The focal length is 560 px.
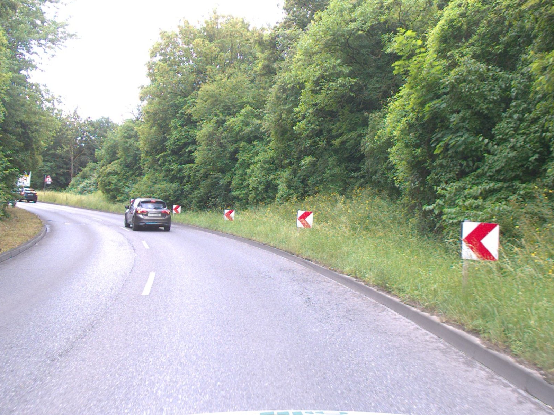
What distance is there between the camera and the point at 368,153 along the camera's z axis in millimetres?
18975

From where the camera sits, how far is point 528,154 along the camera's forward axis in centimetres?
1089

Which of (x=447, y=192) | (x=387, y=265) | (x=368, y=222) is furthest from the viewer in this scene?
(x=368, y=222)

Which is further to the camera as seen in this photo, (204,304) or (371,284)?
(371,284)

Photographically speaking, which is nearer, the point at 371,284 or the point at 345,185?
the point at 371,284

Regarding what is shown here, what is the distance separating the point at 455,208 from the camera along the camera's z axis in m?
11.2

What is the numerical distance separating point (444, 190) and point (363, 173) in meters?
8.90

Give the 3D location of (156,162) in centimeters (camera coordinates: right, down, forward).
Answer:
(-1033, -368, 4798)

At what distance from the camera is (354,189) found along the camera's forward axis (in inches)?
879

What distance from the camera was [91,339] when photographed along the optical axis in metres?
6.39

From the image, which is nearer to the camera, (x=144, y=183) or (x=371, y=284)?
(x=371, y=284)

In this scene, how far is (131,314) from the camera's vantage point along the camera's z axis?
7.75 m

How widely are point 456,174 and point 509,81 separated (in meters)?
2.34

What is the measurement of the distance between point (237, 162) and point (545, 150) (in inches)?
965

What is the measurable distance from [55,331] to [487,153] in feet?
29.0

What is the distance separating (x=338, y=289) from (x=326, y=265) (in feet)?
8.39

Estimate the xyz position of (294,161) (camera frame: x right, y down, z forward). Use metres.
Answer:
(0.78, -1.99, 25.19)

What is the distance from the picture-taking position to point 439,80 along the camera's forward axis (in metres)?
13.2

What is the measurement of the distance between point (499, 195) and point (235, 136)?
23044 mm

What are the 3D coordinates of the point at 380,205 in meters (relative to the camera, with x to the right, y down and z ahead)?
(3.10, -0.06, 16.83)

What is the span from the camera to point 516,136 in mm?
11565

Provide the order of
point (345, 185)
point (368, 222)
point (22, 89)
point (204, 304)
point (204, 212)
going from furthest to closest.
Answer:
point (204, 212)
point (345, 185)
point (22, 89)
point (368, 222)
point (204, 304)

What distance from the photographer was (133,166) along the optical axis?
54.5 meters
